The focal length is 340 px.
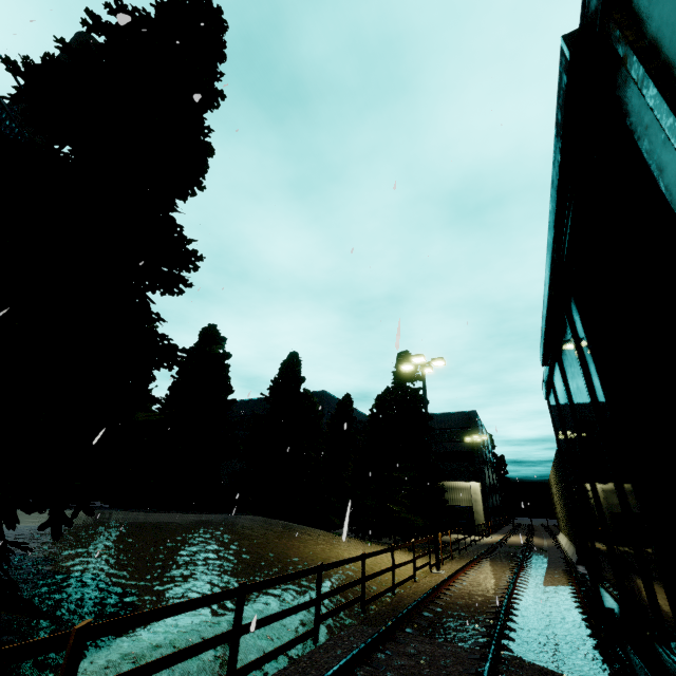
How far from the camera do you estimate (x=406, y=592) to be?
11.6 meters

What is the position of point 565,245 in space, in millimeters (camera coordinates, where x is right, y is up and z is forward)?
(2001, 812, 2971)

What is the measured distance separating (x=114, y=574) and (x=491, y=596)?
1110 cm

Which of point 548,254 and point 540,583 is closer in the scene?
point 548,254

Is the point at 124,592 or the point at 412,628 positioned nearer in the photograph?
the point at 124,592

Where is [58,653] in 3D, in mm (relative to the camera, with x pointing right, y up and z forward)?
(-3920, -4424, 4742)

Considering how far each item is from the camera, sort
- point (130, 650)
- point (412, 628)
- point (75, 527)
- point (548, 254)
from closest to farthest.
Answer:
1. point (548, 254)
2. point (130, 650)
3. point (412, 628)
4. point (75, 527)

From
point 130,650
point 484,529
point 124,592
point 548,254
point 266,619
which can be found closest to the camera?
point 548,254

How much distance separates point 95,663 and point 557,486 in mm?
13560

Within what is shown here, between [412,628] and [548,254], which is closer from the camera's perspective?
[548,254]

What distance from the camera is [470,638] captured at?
24.2ft

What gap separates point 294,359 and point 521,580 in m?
23.5

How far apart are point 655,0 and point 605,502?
414 centimetres

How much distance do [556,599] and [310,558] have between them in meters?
8.52

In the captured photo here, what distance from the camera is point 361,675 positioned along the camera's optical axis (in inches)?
219

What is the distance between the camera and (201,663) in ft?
17.4

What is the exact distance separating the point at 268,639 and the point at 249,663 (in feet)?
3.61

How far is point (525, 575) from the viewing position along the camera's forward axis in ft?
48.2

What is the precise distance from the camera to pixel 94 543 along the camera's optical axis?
33.8 ft

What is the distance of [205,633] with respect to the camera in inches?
233

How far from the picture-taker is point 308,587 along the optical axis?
944 centimetres

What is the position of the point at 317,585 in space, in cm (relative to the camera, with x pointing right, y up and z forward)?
(-46, -550, 750)

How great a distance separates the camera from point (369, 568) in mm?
13047
